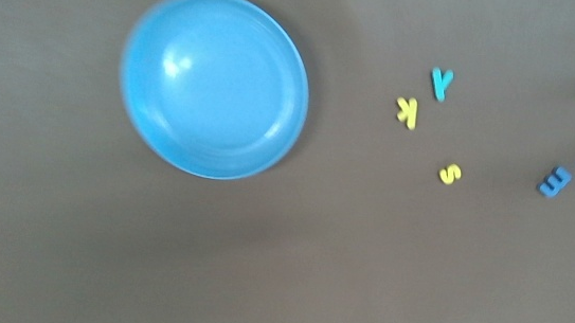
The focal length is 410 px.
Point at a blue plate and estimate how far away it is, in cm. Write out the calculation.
Pixel: (214, 81)
Opposite edges: (121, 84), (306, 84)
Size in the image = 306 - 121 = 185 px
Physical size ≈ 19.9 cm
Depth = focal length * physical size / size in the image = 410 * 19.9 / 185 = 44.1 cm
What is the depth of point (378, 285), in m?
0.557
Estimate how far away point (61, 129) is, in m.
0.477
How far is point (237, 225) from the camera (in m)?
0.522
